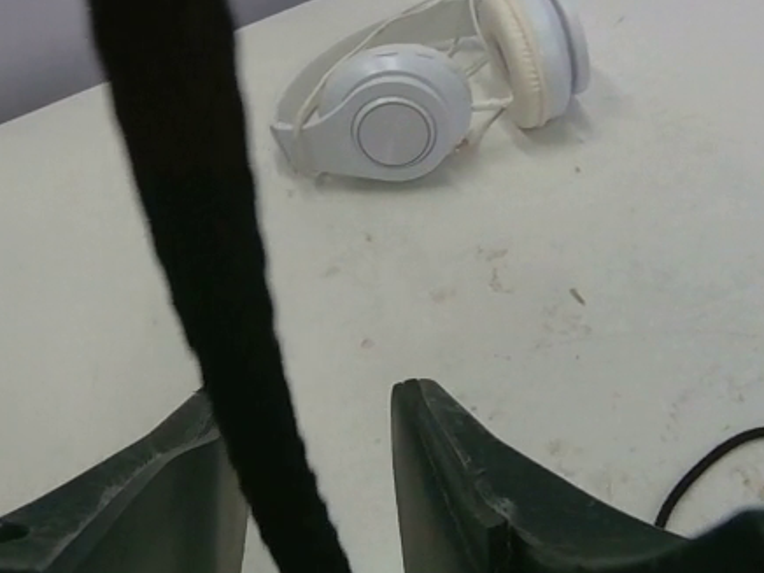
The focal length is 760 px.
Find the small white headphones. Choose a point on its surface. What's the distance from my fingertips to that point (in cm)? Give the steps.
Where the fingertips would meet: pixel (318, 397), depth ≈ 14.9 cm
Small white headphones: pixel (379, 104), depth ≈ 42.7 cm
Forward = object depth - fingertip depth = 42.7 - 14.9 = 27.8 cm
Right of the fingertips ≈ 2.8 cm
Down from the fingertips ≈ -13.0 cm
Straight-line distance = sqrt(forward^2 + right^2 + down^2) = sqrt(27.8^2 + 2.8^2 + (-13.0)^2) = 30.8 cm
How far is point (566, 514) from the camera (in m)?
0.080
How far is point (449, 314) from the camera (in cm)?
40.0
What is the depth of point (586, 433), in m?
0.340
